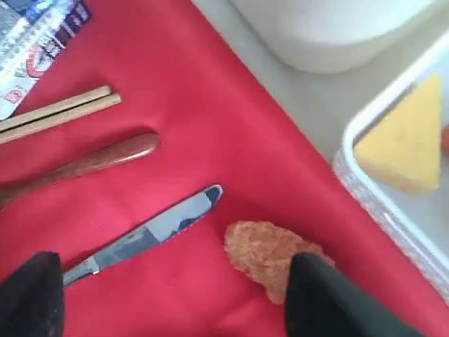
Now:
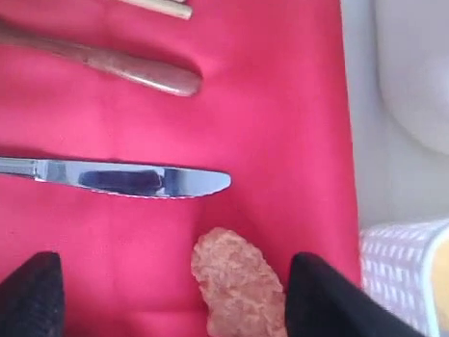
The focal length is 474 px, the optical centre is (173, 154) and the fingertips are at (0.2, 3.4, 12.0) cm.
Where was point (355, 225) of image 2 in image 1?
[321, 160]
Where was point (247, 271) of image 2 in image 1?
[268, 242]
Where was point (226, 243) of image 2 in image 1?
[241, 231]
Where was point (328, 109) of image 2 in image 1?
[249, 94]
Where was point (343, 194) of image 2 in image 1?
[297, 143]
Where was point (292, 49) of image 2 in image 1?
[200, 73]
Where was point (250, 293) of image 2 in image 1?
[280, 255]
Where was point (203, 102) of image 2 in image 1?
[168, 147]
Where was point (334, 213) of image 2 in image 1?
[301, 160]
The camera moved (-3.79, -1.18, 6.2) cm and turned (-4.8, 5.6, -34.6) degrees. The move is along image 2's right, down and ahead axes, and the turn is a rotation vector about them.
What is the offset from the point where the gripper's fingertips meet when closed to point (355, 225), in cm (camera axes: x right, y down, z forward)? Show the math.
Same point in image 1: (321, 160)
Lens distortion: small
Without the rotation = (321, 160) rotated by (4.8, -5.6, 34.6) degrees = (257, 190)
Disparity in x = 257 - 355 = -98 px
Pixels from centre = 257 - 173 = 84 px
Depth = (focal length * move right - pixels from centre * move ahead) / disparity = (474 * (-3.79) - 84 * 6.2) / (-98) = (-1796.46 - 520.8) / (-98) = -2317.26 / (-98) = 23.6 cm
Right of the camera = (x - centre x) * depth / focal length = (355 - 173) * 23.6 / 474 = 9.1 cm
Down from the camera = (y - centre y) * depth / focal length = (225 - 154) * 23.6 / 474 = 3.5 cm
Offset = (right, down, depth) - fingertips = (9.1, 3.5, 23.6) - (0.2, 3.4, 12.0) = (8.9, 0.1, 11.6) cm
Between the fingers? no
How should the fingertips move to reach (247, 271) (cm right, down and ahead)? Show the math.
Same point in image 1: (268, 242)
Lens distortion: small
Without the rotation = (268, 242) rotated by (4.8, -5.6, 34.6) degrees = (169, 227)
Disparity in x = 169 - 247 = -78 px
Pixels from centre = 169 - 173 = -4 px
Depth = (focal length * move right - pixels from centre * move ahead) / disparity = (474 * (-3.79) - (-4) * 6.2) / (-78) = (-1796.46 - (-24.8)) / (-78) = -1771.66 / (-78) = 22.7 cm
Right of the camera = (x - centre x) * depth / focal length = (247 - 173) * 22.7 / 474 = 3.5 cm
Down from the camera = (y - centre y) * depth / focal length = (271 - 154) * 22.7 / 474 = 5.6 cm
Offset = (right, down, depth) - fingertips = (3.5, 5.6, 22.7) - (0.2, 3.4, 12.0) = (3.3, 2.2, 10.7) cm
Between the fingers? no
